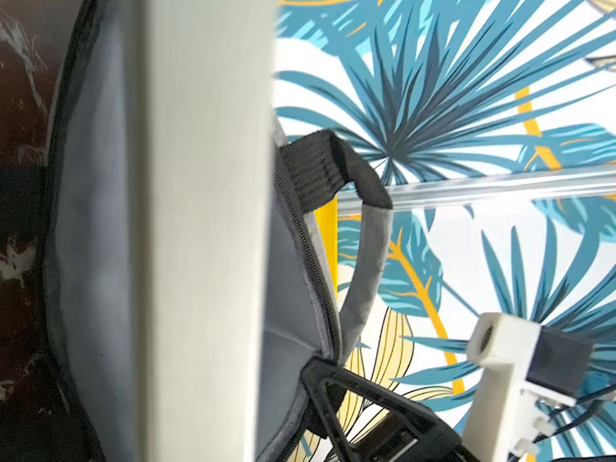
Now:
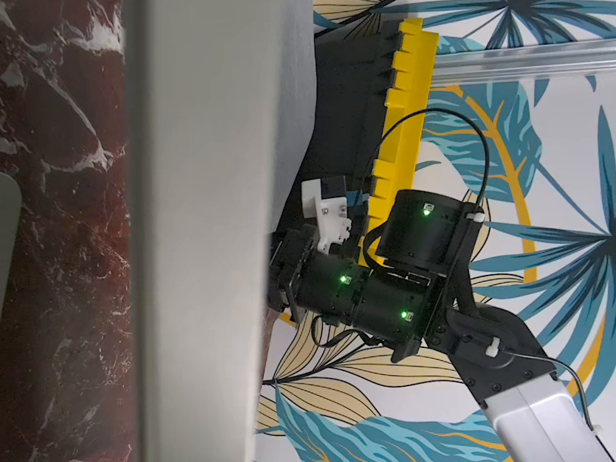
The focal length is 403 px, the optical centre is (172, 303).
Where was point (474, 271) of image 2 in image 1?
[408, 388]
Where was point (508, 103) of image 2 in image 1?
[406, 229]
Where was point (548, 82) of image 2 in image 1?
[435, 211]
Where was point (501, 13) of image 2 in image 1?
[385, 161]
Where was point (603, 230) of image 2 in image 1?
hidden
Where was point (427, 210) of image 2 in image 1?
moved
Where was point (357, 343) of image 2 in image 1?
out of view
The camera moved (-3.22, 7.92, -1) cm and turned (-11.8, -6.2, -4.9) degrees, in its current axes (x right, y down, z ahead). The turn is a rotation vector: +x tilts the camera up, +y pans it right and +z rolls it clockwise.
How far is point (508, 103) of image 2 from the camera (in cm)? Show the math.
Same point in image 1: (406, 229)
Lens distortion: small, but non-square pixels can throw off triangulation
Estimated depth ≈ 66.6 cm
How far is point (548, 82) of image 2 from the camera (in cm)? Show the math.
Same point in image 1: (435, 211)
Lens distortion: small, but non-square pixels can throw off triangulation
Estimated depth ≈ 64.4 cm
